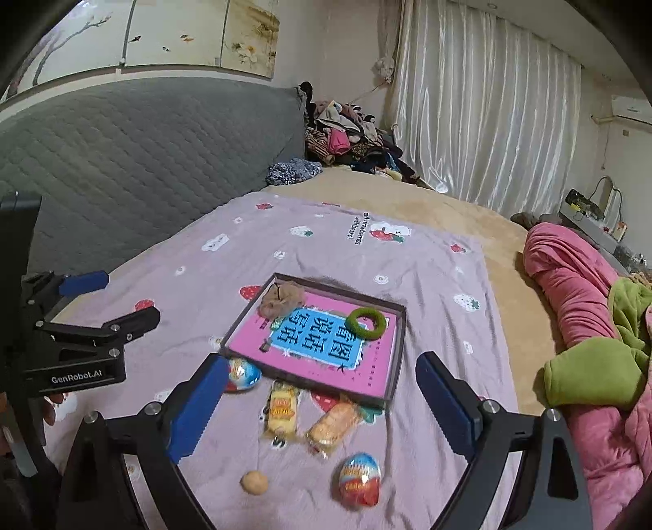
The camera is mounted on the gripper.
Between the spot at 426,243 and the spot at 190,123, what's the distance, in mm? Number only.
993

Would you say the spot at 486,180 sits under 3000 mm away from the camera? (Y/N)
Y

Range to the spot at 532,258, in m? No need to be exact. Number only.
0.67

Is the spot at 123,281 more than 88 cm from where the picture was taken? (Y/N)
N

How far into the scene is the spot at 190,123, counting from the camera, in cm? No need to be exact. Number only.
71

